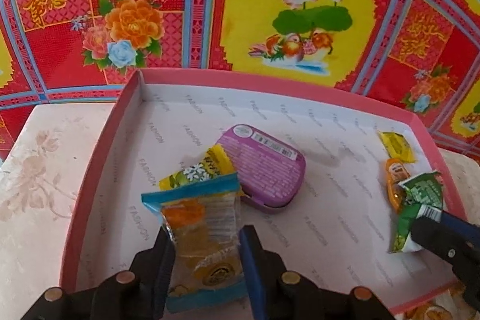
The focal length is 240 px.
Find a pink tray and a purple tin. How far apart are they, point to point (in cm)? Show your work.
Pink tray: pixel (334, 233), depth ≈ 13.5 cm
Purple tin: pixel (270, 168), depth ≈ 13.8 cm
Offset in the image plane ≈ 6.0 cm
Depth offset = 13.8 - 13.5 = 0.3 cm
Total distance = √(offset in the image plane² + depth offset²) = √(6.0² + 0.3²) = 6.0 cm
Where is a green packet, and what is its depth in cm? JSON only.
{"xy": [403, 242], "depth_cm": 11.8}
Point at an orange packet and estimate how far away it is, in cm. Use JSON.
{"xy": [396, 172], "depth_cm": 15.3}
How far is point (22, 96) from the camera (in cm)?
18.1
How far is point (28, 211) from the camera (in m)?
0.126
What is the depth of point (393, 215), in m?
0.144
